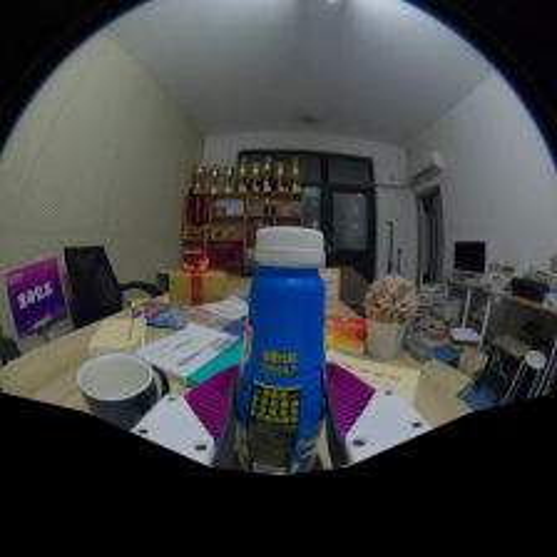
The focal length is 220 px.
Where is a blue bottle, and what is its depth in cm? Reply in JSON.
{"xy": [284, 336], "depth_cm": 9.1}
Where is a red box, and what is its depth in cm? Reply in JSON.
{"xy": [197, 282], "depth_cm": 77.8}
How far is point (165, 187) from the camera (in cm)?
242.2
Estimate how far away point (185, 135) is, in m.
2.56
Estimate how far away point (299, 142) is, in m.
3.25
